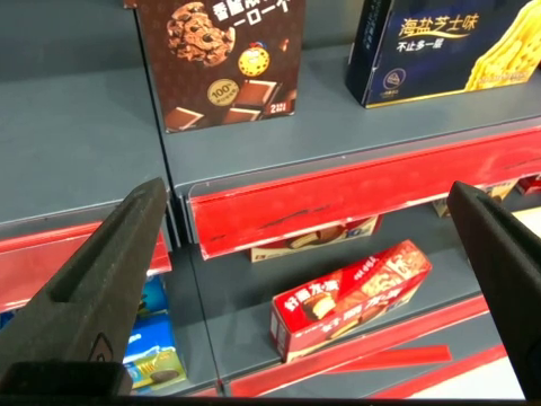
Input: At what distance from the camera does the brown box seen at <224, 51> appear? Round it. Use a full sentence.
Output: Relative to the camera, the brown box seen at <224, 51> sits at a depth of 19 centimeters.
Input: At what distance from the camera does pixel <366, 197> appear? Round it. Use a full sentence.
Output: Relative to the camera, pixel <366, 197> sits at a depth of 22 centimeters.
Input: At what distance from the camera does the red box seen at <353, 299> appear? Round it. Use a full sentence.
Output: Relative to the camera, the red box seen at <353, 299> sits at a depth of 47 centimeters.
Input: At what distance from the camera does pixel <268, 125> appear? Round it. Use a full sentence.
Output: Relative to the camera, pixel <268, 125> sits at a depth of 23 centimeters.
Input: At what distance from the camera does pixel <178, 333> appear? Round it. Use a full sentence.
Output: Relative to the camera, pixel <178, 333> sits at a depth of 54 centimeters.
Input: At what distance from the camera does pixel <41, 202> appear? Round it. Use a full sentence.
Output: Relative to the camera, pixel <41, 202> sits at a depth of 19 centimeters.
